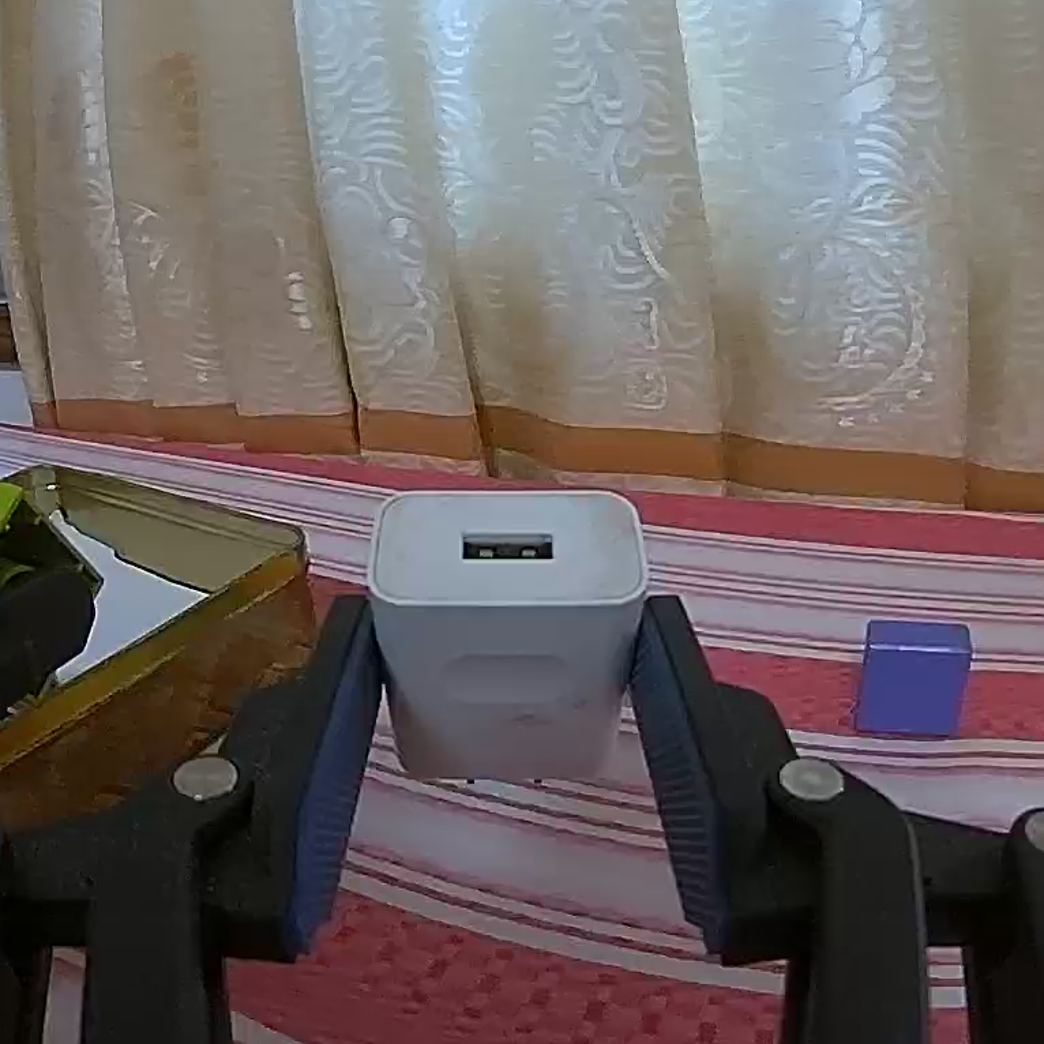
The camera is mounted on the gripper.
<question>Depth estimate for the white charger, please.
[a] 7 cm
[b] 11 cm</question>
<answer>b</answer>
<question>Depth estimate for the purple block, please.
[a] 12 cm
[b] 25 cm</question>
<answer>b</answer>
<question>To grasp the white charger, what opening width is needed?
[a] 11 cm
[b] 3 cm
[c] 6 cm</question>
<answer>b</answer>
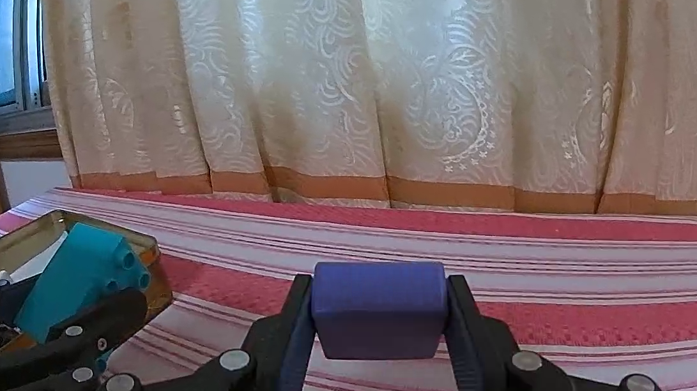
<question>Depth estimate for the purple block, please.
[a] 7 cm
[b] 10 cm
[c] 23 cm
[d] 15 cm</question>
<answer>b</answer>
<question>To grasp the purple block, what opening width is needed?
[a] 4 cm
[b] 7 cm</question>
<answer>a</answer>
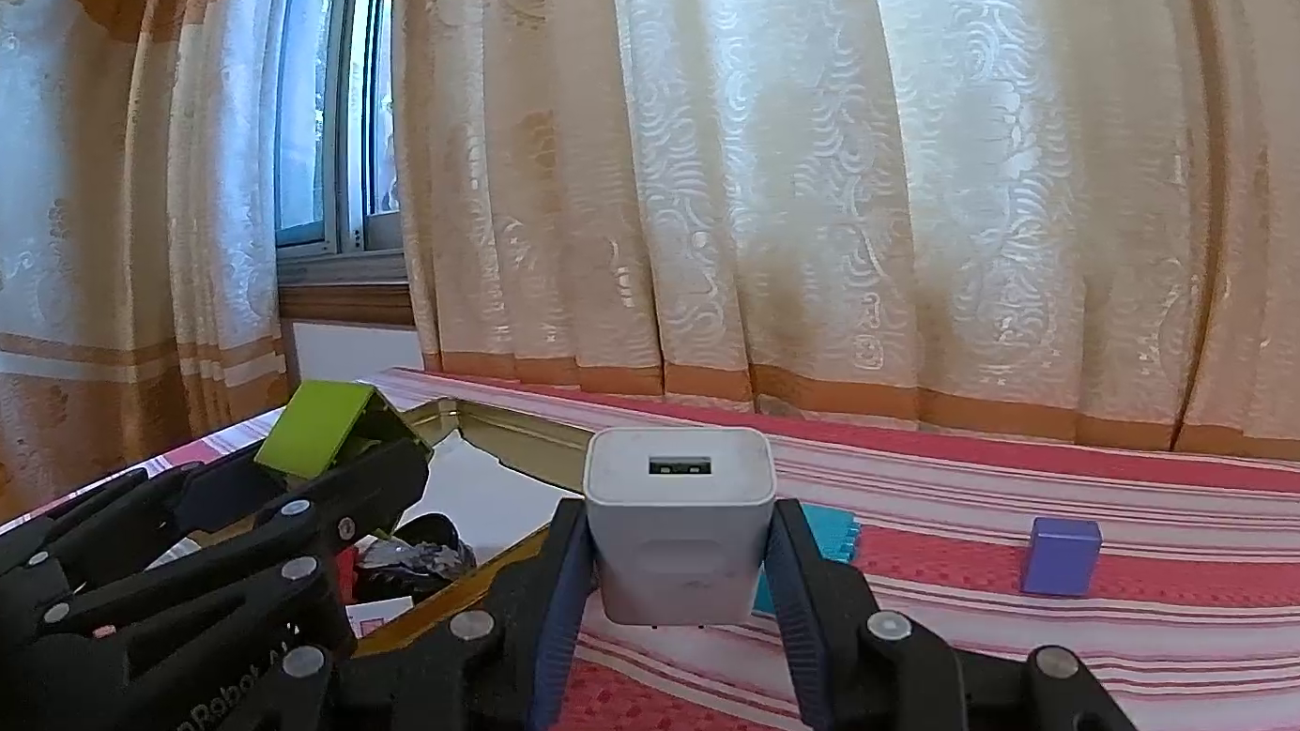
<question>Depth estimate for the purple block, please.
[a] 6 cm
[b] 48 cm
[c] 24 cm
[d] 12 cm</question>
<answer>c</answer>
